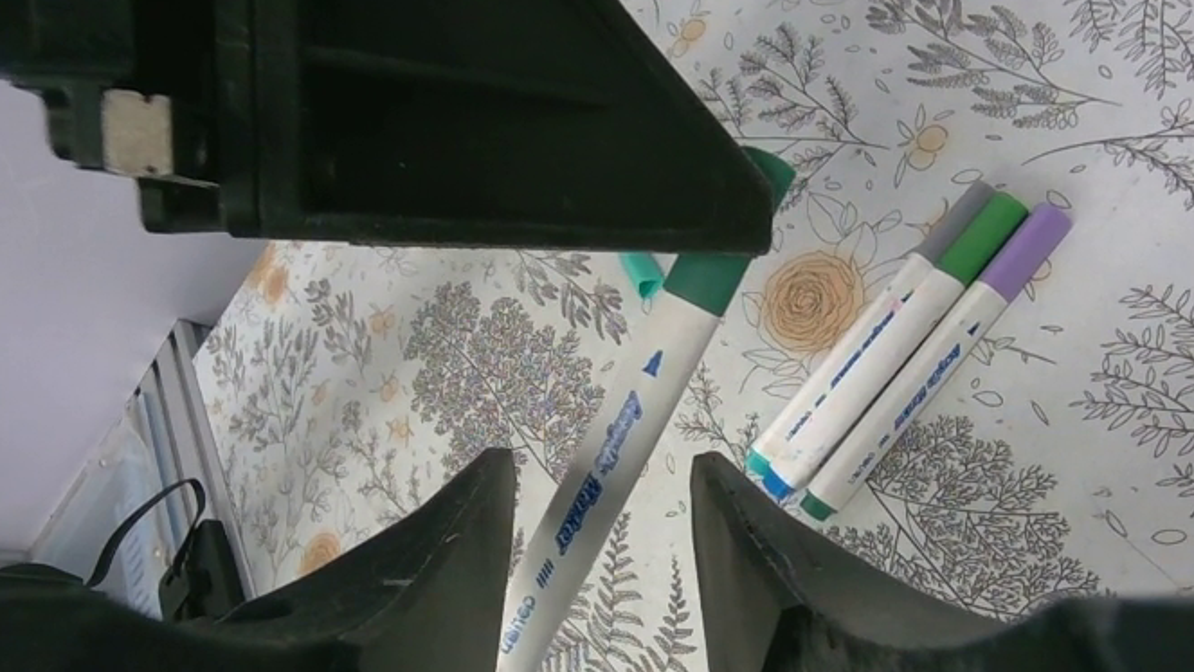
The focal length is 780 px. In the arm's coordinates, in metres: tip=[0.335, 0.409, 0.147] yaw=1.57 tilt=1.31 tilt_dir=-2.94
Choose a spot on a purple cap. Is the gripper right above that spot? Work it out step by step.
Purple cap: at (1036, 236)
Where the gripper would land: (602, 466)
Gap right in the picture ≈ 0.069 m
Gap up in the picture ≈ 0.088 m
Picture right, in the arm's axes = (cos(yaw), sin(yaw)) = (cos(1.57), sin(1.57)) = (0.001, 1.000)
Picture up, in the arm's axes = (-sin(yaw), cos(yaw)) = (-1.000, 0.001)
Move = gap right × picture right + gap up × picture up = 0.069 × (0.001, 1.000) + 0.088 × (-1.000, 0.001) = (-0.088, 0.069) m
New position = tip + move = (0.335, 0.409) + (-0.088, 0.069) = (0.247, 0.478) m
Distance to move = √((-0.088)² + 0.069²) = 0.112 m
Lined up (within 0.02 m)? 0.112 ≥ 0.02, so no
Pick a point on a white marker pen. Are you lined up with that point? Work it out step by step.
White marker pen: at (940, 236)
Where the gripper would land: (602, 466)
Gap right in the picture ≈ 0.042 m
Gap up in the picture ≈ 0.097 m
Picture right, in the arm's axes = (cos(yaw), sin(yaw)) = (cos(1.57), sin(1.57)) = (0.001, 1.000)
Picture up, in the arm's axes = (-sin(yaw), cos(yaw)) = (-1.000, 0.001)
Move = gap right × picture right + gap up × picture up = 0.042 × (0.001, 1.000) + 0.097 × (-1.000, 0.001) = (-0.097, 0.042) m
New position = tip + move = (0.335, 0.409) + (-0.097, 0.042) = (0.238, 0.451) m
Distance to move = √((-0.097)² + 0.042²) = 0.106 m
Lined up (within 0.02 m)? 0.106 ≥ 0.02, so no
